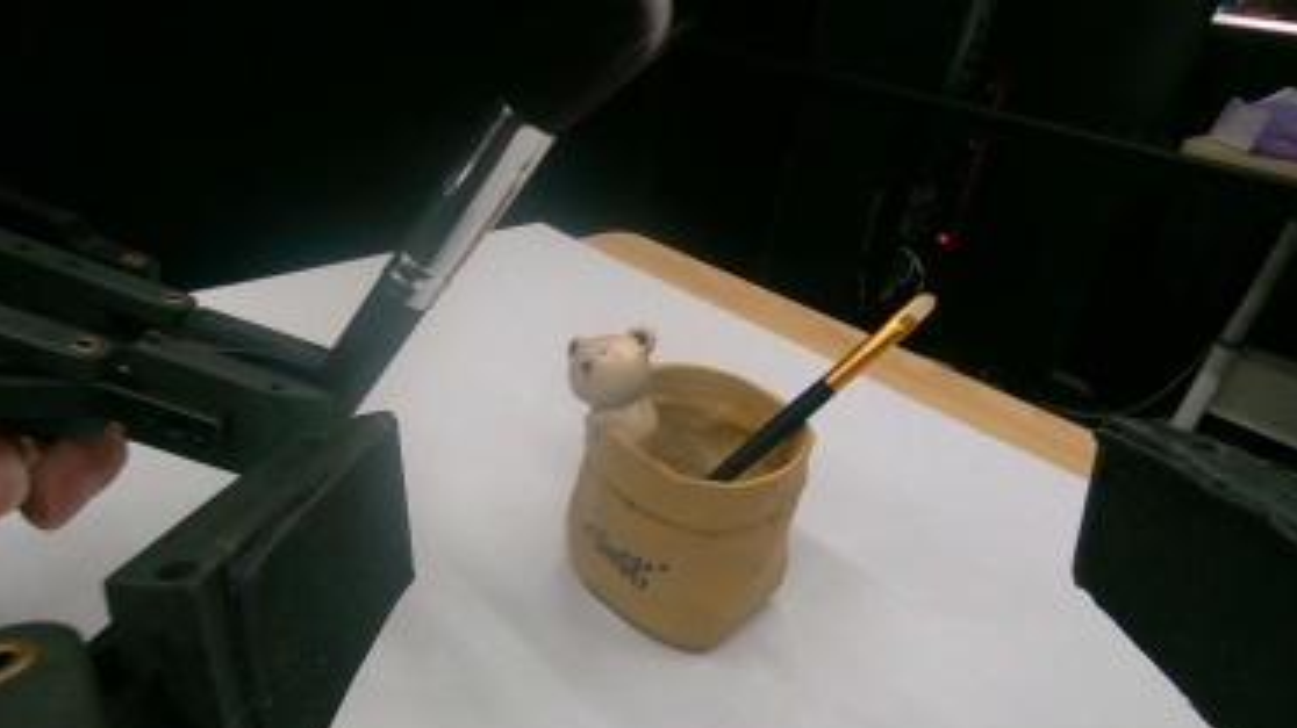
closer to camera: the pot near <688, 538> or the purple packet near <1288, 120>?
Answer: The pot
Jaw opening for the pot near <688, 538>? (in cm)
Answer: 7.6 cm
